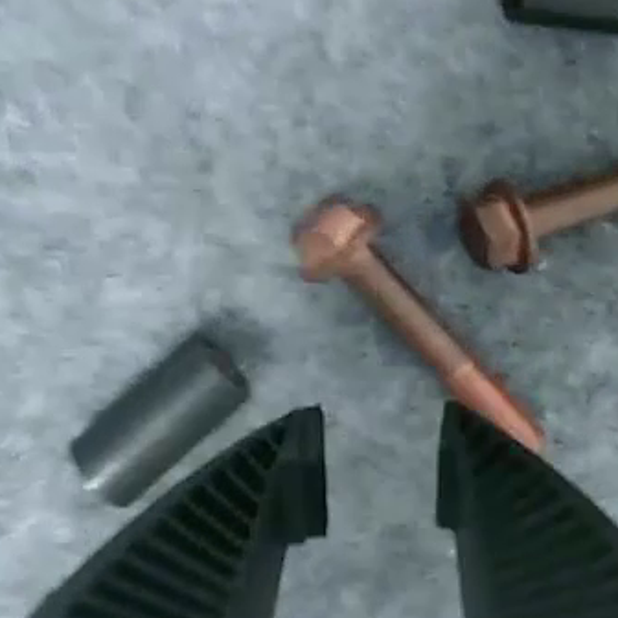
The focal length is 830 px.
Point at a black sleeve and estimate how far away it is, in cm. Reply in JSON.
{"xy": [157, 418], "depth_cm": 16.1}
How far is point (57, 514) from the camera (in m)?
0.177
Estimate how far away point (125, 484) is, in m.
0.162
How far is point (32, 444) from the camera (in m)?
0.173
